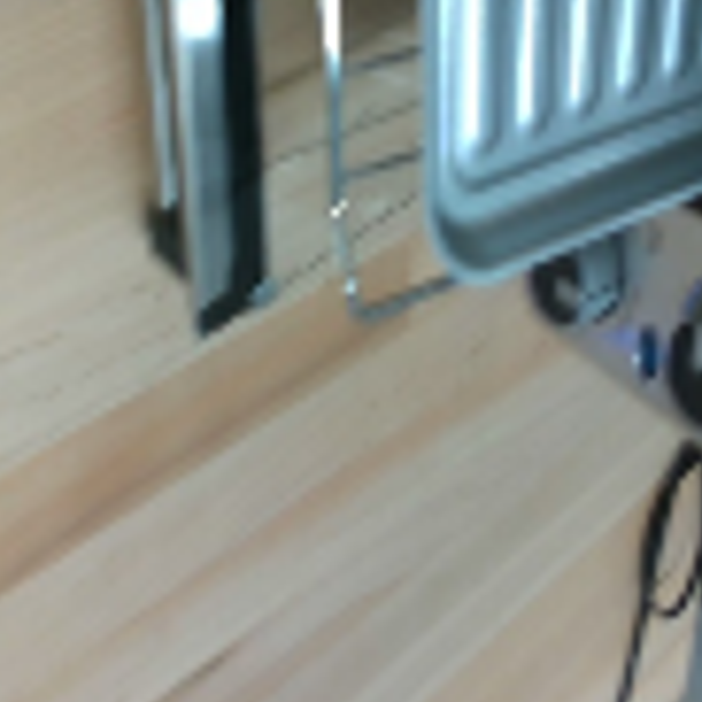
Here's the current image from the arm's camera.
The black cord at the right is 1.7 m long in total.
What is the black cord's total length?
1.7 m

Which is nearest the camera out of the dark bar at [189, 65] and the point at [597, 27]?
the dark bar

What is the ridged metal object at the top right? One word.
Tray

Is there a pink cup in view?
No, there isn't one.

From this vantage point, how far off is pixel [34, 88]? Give it in centimetres.
28.4 centimetres

Looking at this photo, is pixel [628, 443] or pixel [88, 590] farther from where the picture was taken?
pixel [628, 443]

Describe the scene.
A blurry view looks down on a pale, striped wooden surface. A ridged silvery piece sits at the upper right beside a thin wire frame, with a shiny metal and black bar to the left of it. At the right edge are a greyish panel with dark round parts, a small blue light and a black cord.

In terms of distance to the camera, which is greater: pixel [381, 621] or pixel [574, 698]?
pixel [574, 698]

